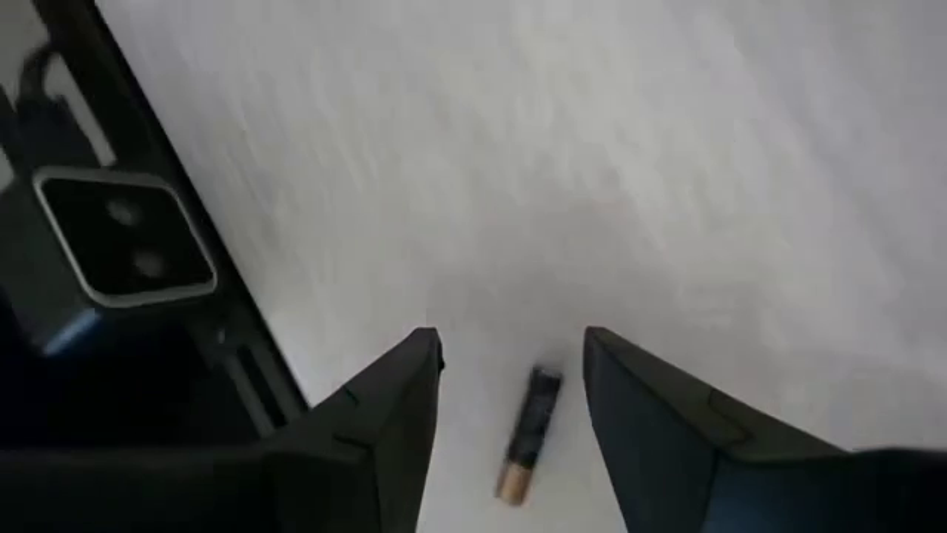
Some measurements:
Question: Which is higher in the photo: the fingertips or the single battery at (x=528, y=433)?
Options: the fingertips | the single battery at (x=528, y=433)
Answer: the fingertips

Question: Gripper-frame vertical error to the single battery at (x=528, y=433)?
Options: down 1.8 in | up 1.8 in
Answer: down 1.8 in

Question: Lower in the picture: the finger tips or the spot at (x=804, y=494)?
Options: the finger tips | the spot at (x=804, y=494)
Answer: the spot at (x=804, y=494)

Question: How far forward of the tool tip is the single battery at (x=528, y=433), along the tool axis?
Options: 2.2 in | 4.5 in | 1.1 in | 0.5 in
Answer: 1.1 in

